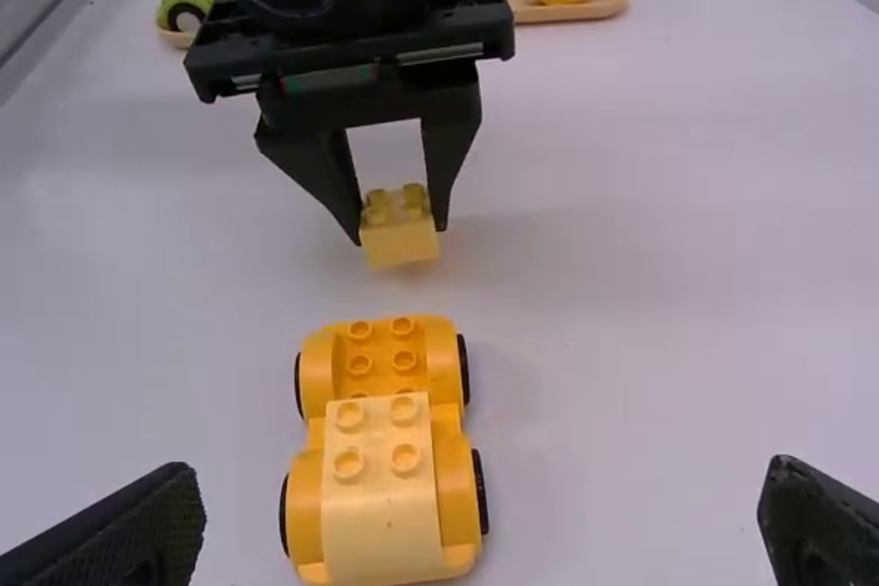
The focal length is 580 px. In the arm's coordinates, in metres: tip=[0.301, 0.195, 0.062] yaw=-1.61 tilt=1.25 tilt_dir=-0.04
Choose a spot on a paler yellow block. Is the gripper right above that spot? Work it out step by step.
Paler yellow block: pixel (384, 517)
Going straight down, the gripper lands: below the picture
Offset right in the picture ~ -0.026 m
Offset up in the picture ~ 0.025 m
Picture right, in the arm's axes = (cos(yaw), sin(yaw)) = (cos(-1.61), sin(-1.61)) = (-0.039, -0.999)
Picture up, in the arm's axes = (-sin(yaw), cos(yaw)) = (0.999, -0.039)
Move = offset right * picture right + offset up * picture up = -0.026 * (-0.039, -0.999) + 0.025 * (0.999, -0.039) = (0.026, 0.025) m
Goal = tip + move = (0.301, 0.195) + (0.026, 0.025) = (0.327, 0.220) m
Length of the move = sqrt(0.026**2 + 0.025**2) = 0.036 m
Lined up (within 0.02 m)? 0.036 >= 0.02, so no
